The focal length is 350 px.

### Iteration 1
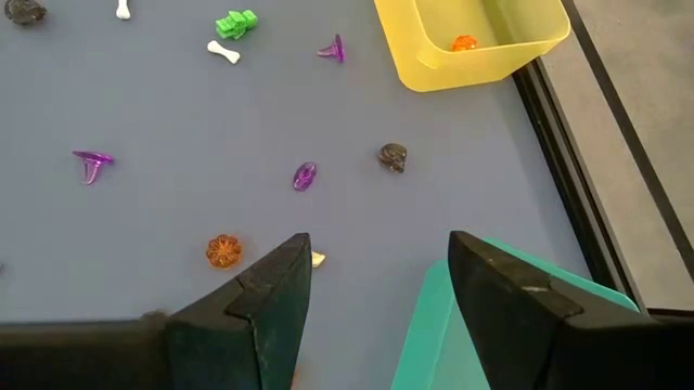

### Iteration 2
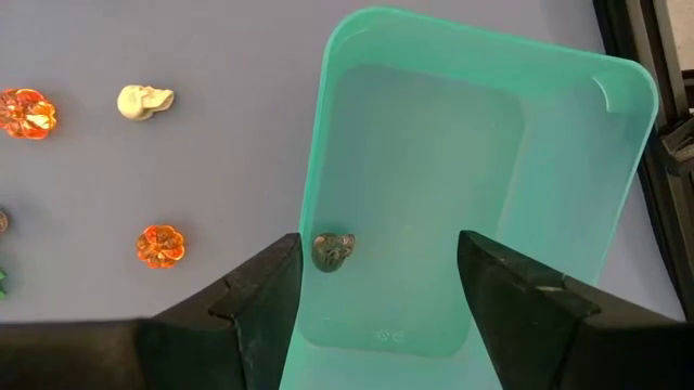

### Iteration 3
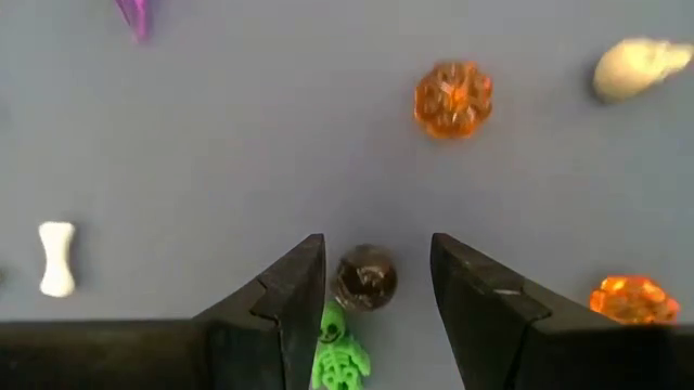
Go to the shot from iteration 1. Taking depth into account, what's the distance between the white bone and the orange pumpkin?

Somewhere around 15.7 cm.

